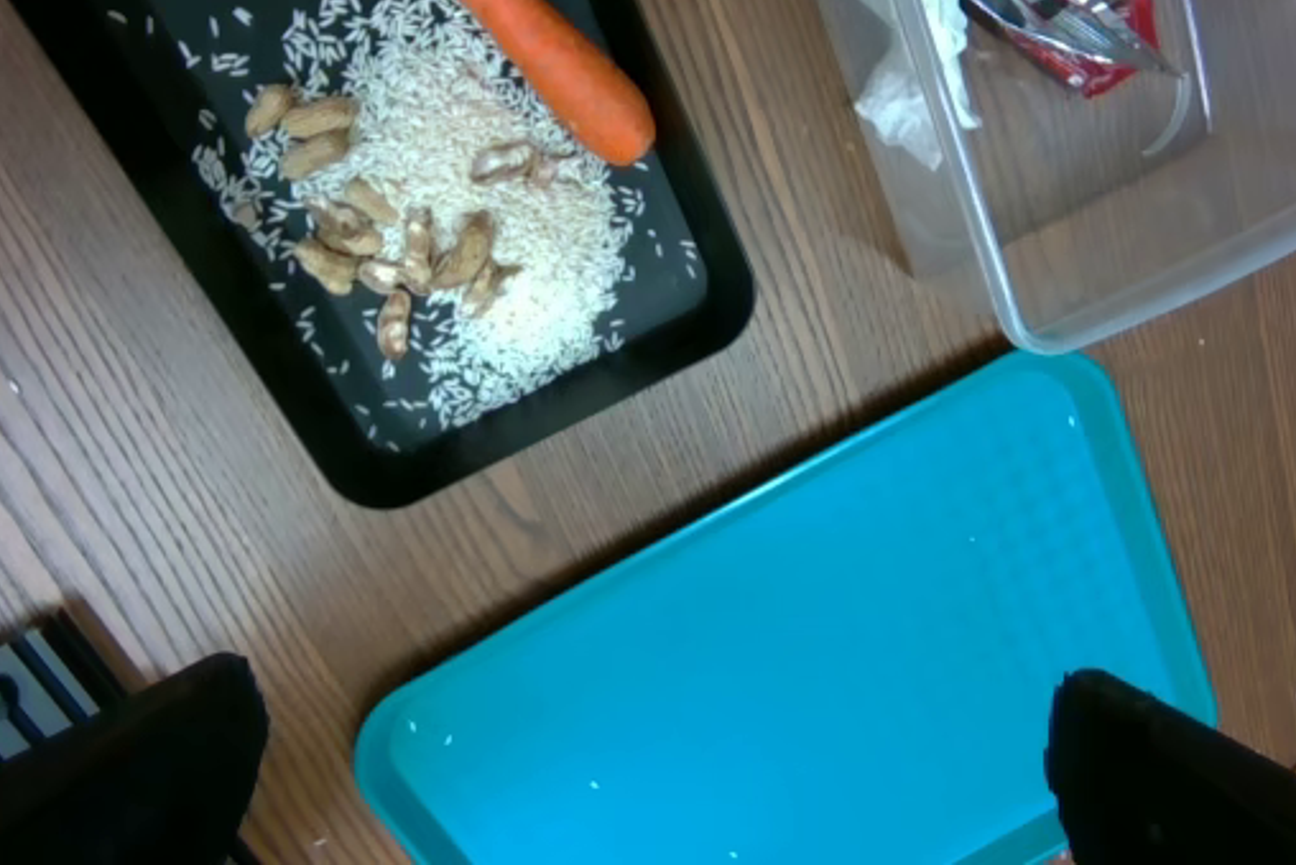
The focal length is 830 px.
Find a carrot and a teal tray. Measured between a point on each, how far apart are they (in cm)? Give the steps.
Carrot: pixel (585, 88), depth ≈ 31.0 cm
Teal tray: pixel (771, 700), depth ≈ 43.2 cm
Difference across the image ≈ 28.5 cm
Depth difference = 43.2 - 31.0 = 12.2 cm
Straight-line distance = sqrt(difference across the image^2 + depth difference^2) = sqrt(28.5^2 + 12.2^2) = 31.0 cm
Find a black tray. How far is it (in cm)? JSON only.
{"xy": [386, 458], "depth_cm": 35.9}
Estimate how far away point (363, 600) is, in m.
0.379
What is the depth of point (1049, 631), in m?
0.450
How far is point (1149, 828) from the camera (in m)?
0.078
